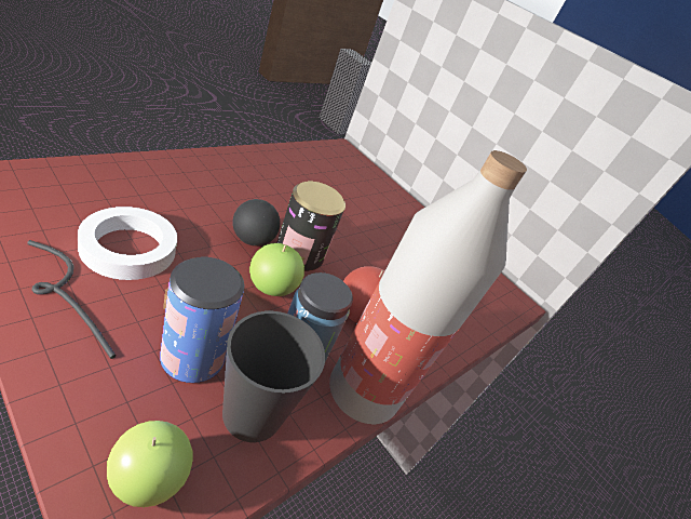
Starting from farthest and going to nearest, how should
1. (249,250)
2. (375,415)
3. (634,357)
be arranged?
(634,357) → (249,250) → (375,415)

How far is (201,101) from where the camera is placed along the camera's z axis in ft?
7.671

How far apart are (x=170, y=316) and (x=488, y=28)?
0.683m

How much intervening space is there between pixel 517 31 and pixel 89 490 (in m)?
0.814

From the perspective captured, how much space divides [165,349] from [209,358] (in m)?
0.044

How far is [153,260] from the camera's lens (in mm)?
536

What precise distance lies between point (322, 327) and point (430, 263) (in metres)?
0.139

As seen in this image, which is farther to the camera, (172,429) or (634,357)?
(634,357)

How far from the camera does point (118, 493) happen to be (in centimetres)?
34.0

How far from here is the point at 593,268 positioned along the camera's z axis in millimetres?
715

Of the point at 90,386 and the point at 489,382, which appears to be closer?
the point at 90,386

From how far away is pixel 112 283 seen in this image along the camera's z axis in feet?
1.708

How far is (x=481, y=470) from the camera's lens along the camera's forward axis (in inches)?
48.89

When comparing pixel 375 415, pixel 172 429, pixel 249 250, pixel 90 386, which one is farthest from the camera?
pixel 249 250

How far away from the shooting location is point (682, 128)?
0.594m

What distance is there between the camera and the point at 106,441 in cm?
39.4

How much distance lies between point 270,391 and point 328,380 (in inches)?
6.66

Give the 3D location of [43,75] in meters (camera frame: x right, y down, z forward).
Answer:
(-1.356, -0.827, 2.018)

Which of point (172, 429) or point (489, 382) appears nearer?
point (172, 429)

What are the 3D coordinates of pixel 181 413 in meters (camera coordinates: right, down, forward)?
(-0.158, 0.149, 0.435)

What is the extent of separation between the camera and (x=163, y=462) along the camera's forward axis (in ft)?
1.129

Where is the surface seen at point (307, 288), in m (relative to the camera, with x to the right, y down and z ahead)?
(-0.038, 0.029, 0.448)

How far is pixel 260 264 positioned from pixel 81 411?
23.8 centimetres
